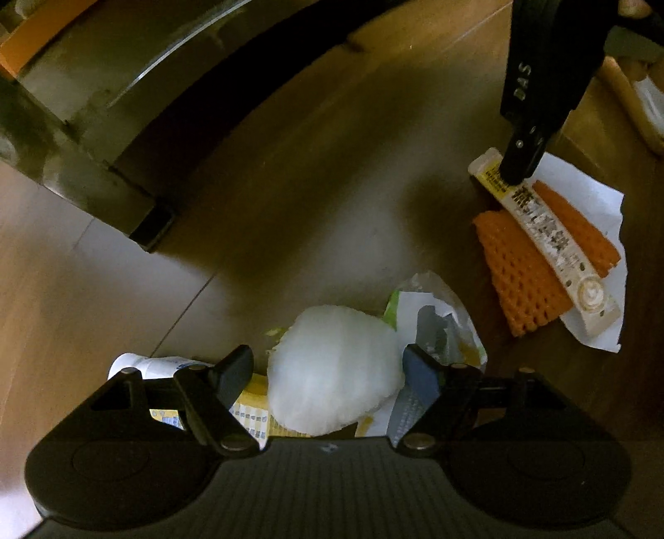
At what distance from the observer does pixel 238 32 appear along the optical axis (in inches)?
5.25

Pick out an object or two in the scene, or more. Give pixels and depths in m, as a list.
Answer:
- white wad (334,369): 0.121 m

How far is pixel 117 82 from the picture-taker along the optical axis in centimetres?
10.7

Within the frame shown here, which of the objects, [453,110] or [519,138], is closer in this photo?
[519,138]

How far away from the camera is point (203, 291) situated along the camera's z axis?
0.627 feet

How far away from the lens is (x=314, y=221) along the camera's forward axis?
0.197 meters

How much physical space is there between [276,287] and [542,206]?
18.1 cm

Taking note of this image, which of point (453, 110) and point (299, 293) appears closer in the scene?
point (299, 293)

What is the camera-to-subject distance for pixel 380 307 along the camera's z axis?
184 millimetres

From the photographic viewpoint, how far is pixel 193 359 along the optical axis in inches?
7.18

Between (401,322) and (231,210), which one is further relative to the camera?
(231,210)

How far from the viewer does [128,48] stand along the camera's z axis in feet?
0.351

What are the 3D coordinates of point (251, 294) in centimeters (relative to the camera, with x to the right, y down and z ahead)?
(-4.8, 1.1, 18.9)

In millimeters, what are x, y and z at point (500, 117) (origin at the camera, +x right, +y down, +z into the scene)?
(146, -135, 209)

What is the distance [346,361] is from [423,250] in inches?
3.86

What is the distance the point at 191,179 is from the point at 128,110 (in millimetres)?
93

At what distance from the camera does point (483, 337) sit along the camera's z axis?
0.577 ft

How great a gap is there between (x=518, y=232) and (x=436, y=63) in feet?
0.585
